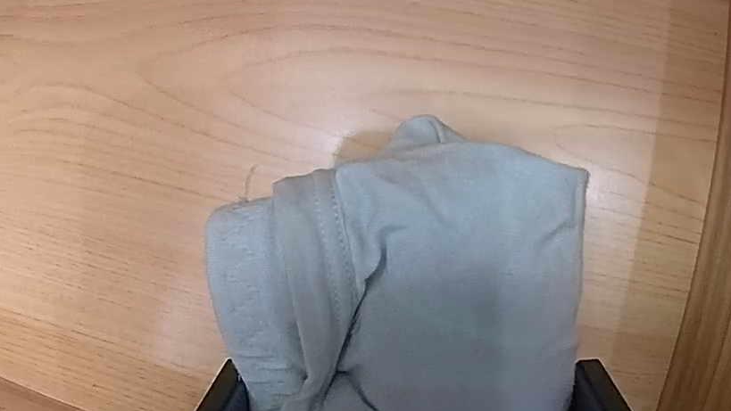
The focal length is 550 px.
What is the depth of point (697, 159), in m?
0.130
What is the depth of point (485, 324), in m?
0.088
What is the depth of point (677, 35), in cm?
12.7
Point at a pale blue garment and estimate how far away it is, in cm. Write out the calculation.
Pixel: (395, 304)
Endpoints: (221, 331), (576, 352)
Apparent size = sqrt((576 - 221)**2 + (352 - 331)**2) = 356 px
Physical size ~ 6.1 cm
Distance = focal length * physical size / apparent size = 550 * 6.1 / 356 = 9.4 cm
